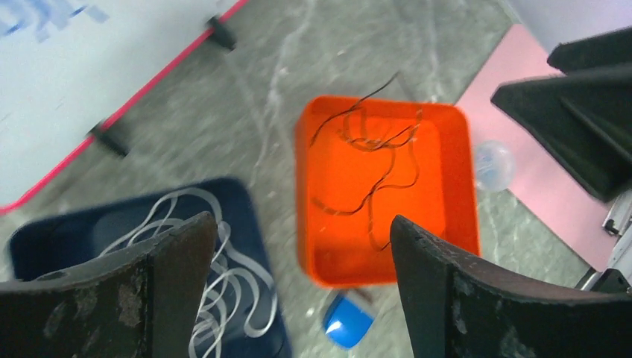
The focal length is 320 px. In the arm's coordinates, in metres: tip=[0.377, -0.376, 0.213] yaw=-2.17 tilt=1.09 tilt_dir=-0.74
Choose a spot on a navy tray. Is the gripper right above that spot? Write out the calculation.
Navy tray: at (56, 242)
Going straight down, the gripper lands at: (261, 230)
Error right in the image ≈ -0.185 m
Error up in the image ≈ -0.014 m
Image right, in the arm's axes = (cos(yaw), sin(yaw)) = (cos(-2.17), sin(-2.17)) = (-0.564, -0.826)
Image up, in the arm's axes = (-sin(yaw), cos(yaw)) = (0.826, -0.564)
Move = error right * image right + error up * image up = -0.185 * (-0.564, -0.826) + (-0.014) * (0.826, -0.564) = (0.093, 0.161) m
New position = tip + move = (0.377, -0.376) + (0.093, 0.161) = (0.470, -0.215) m
Distance to move = sqrt(0.093^2 + 0.161^2) = 0.186 m
Lined up (within 0.02 m)? 0.186 >= 0.02, so no
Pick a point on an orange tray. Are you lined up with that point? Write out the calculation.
Orange tray: at (338, 171)
Going straight down, the gripper lands at: (261, 230)
Error right in the image ≈ 0.084 m
Error up in the image ≈ 0.068 m
Image right, in the arm's axes = (cos(yaw), sin(yaw)) = (cos(-2.17), sin(-2.17)) = (-0.564, -0.826)
Image up, in the arm's axes = (-sin(yaw), cos(yaw)) = (0.826, -0.564)
Move = error right * image right + error up * image up = 0.084 * (-0.564, -0.826) + 0.068 * (0.826, -0.564) = (0.009, -0.108) m
New position = tip + move = (0.377, -0.376) + (0.009, -0.108) = (0.386, -0.484) m
Distance to move = sqrt(0.009^2 + (-0.108)^2) = 0.108 m
Lined up (within 0.02 m)? 0.108 >= 0.02, so no
